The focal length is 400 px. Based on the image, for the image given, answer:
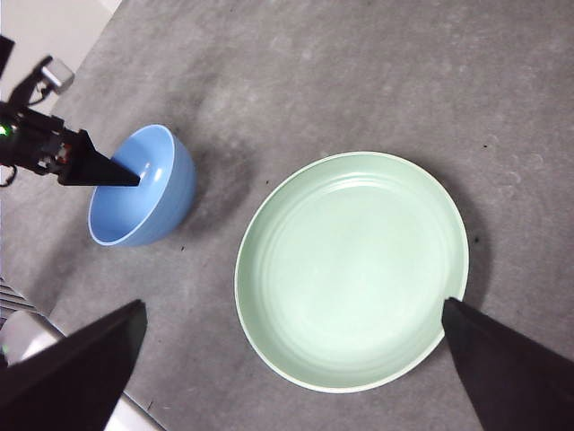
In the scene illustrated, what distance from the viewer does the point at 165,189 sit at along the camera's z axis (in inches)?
15.55

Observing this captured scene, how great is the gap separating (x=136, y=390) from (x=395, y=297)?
0.898ft

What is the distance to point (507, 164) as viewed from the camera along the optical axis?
0.323 meters

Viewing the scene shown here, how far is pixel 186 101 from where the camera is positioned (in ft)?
1.850

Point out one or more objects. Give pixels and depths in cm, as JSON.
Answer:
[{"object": "blue bowl", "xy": [148, 189], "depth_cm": 48.6}, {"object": "green plate", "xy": [350, 268], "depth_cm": 34.5}]

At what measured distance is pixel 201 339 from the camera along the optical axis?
1.287 feet

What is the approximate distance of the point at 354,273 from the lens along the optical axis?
34.2 cm

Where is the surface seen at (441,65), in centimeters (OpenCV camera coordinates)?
(14.1, -14.3, 38.9)

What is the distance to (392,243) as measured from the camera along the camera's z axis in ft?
1.110

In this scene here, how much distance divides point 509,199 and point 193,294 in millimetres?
305

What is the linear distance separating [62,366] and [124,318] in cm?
2.5

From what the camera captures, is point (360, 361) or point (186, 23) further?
point (186, 23)

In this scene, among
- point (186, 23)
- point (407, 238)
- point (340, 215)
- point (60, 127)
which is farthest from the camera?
point (186, 23)

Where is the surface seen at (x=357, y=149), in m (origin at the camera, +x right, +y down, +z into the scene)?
(0.062, -0.064, 0.397)

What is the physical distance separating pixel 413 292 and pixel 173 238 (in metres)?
0.278

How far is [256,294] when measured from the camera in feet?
1.211

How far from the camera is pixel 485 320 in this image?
0.104m

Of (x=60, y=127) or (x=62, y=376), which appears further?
(x=60, y=127)
